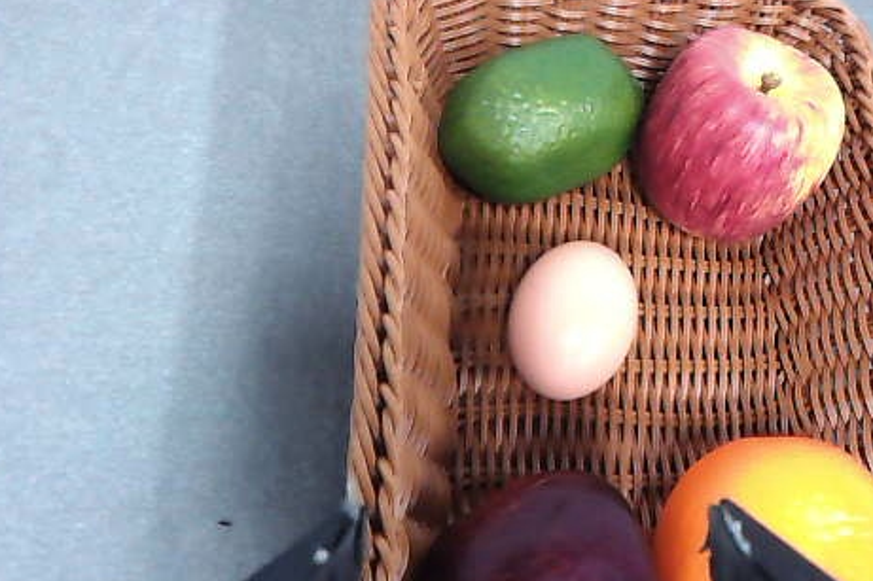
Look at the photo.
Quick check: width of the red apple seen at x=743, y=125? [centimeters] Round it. 7cm
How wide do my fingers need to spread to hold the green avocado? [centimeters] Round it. 7cm
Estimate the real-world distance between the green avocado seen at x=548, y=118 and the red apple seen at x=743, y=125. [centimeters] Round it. 7cm
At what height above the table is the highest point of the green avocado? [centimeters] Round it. 7cm
